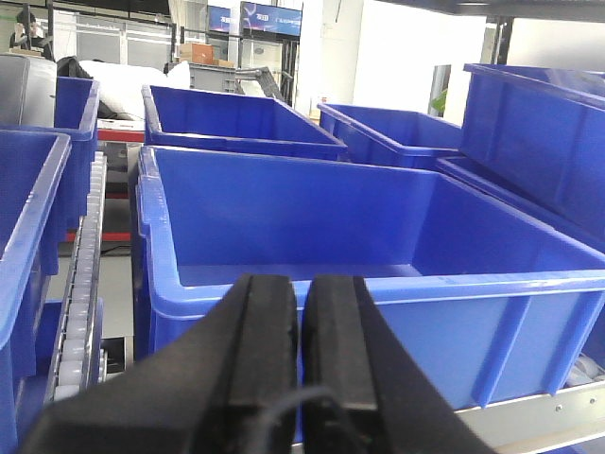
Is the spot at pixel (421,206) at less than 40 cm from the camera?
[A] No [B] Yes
[A]
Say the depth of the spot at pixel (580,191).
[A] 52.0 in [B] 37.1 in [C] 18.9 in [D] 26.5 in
[D]
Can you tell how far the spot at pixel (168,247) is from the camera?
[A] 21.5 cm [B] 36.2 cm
[B]
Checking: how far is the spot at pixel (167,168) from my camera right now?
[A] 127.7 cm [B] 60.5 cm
[B]
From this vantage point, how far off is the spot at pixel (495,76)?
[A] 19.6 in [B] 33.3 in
[B]
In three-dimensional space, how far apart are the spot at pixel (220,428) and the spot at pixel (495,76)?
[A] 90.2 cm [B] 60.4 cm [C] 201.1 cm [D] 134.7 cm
[A]
